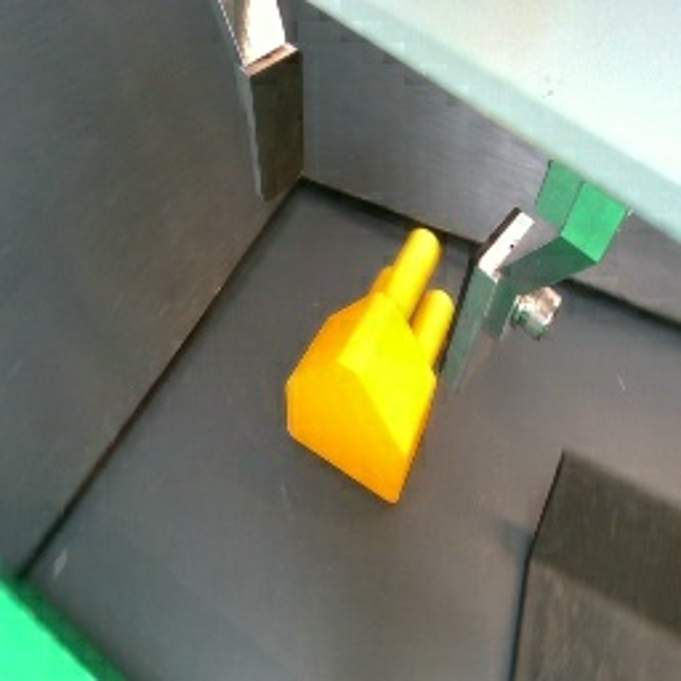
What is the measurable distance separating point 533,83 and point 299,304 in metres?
0.217

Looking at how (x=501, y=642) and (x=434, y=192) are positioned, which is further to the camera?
(x=434, y=192)

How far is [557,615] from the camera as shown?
177 millimetres

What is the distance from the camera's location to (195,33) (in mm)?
276

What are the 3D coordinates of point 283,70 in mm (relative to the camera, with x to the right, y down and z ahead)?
(-18, -75, 152)

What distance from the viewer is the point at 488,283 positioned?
11.0 cm

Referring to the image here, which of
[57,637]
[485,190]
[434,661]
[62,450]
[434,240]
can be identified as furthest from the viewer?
[485,190]

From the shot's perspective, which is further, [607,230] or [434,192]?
[434,192]

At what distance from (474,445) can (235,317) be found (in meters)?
0.156

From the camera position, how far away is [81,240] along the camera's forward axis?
0.711 feet

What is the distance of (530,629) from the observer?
17.5cm

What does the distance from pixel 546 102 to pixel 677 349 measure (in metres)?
0.264

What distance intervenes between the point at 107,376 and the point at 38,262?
0.173 ft

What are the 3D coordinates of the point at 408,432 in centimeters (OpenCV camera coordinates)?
(3.4, 3.0, 18.5)

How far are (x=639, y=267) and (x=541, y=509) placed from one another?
0.461ft

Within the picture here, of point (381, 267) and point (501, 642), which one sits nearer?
point (501, 642)

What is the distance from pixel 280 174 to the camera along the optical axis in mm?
169

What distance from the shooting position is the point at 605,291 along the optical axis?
0.866ft

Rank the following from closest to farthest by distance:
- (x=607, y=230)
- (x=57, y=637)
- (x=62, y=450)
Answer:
(x=607, y=230) → (x=57, y=637) → (x=62, y=450)

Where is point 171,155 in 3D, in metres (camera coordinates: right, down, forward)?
(-0.099, -0.087, 0.256)

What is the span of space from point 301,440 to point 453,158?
18.3 centimetres

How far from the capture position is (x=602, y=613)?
0.177m

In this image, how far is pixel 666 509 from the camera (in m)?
0.169
